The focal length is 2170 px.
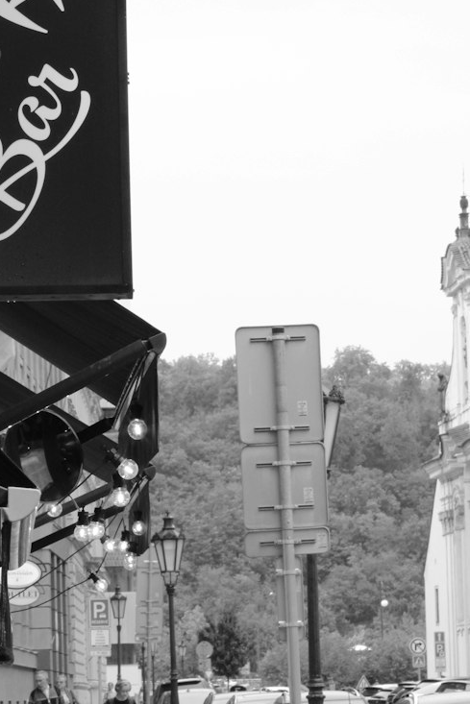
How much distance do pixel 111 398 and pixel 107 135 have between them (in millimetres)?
6922

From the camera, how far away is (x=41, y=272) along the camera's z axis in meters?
6.62

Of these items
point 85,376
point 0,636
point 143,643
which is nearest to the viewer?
point 0,636

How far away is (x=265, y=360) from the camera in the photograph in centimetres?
1411

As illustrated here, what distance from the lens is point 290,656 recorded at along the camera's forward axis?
1385 cm

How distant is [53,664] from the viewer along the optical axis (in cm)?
5897

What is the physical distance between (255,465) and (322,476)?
0.45 metres

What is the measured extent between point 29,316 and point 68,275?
5403mm

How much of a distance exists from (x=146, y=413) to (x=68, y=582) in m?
53.8

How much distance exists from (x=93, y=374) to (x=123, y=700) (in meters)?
24.3

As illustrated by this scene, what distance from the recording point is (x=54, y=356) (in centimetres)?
1215

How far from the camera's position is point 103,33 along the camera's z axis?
6.85m

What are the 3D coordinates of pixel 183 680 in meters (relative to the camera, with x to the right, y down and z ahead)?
(-1.68, 10.70, 70.18)

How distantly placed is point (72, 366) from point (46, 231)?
5458 mm

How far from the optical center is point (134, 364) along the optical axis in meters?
12.3

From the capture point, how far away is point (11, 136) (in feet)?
22.0

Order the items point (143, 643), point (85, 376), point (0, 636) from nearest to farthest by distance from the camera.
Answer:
point (0, 636)
point (85, 376)
point (143, 643)

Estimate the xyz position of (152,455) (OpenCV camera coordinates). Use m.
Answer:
(-0.56, 0.71, 14.75)

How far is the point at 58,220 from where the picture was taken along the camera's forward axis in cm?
667

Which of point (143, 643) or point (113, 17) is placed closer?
point (113, 17)

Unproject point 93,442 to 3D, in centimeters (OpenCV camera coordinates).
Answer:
(-98, 63, 1505)

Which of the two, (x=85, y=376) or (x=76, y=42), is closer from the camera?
(x=76, y=42)
